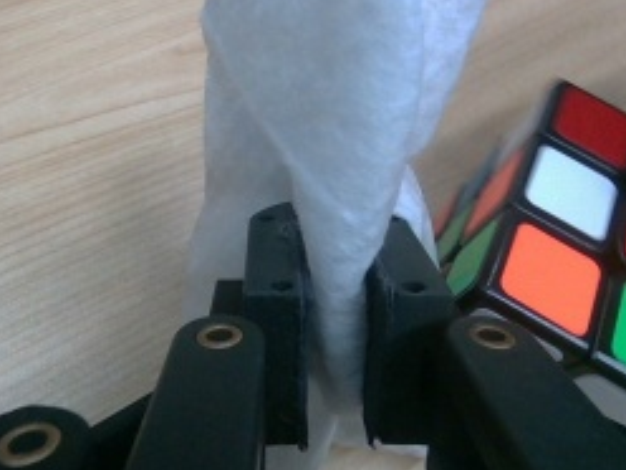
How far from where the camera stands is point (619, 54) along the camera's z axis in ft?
0.715

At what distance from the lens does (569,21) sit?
221 millimetres

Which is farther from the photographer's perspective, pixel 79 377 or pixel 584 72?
pixel 584 72

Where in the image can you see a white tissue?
[344, 94]

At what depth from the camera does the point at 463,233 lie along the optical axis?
0.114m

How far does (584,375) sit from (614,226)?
0.027 meters

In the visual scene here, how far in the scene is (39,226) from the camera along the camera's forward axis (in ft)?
0.419

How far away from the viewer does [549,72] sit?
0.203 metres

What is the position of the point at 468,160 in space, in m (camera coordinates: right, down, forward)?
(0.047, -0.023, 0.172)

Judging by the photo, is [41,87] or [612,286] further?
[41,87]

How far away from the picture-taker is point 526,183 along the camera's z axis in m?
0.095

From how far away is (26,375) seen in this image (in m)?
0.112

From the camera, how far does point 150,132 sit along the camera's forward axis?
148 mm

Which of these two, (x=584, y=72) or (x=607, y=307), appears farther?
(x=584, y=72)

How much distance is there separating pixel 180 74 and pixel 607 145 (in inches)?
4.49

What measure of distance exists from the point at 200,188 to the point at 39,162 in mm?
42

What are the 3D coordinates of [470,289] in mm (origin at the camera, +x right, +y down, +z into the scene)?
(23, 8, 84)

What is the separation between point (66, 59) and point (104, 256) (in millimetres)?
65
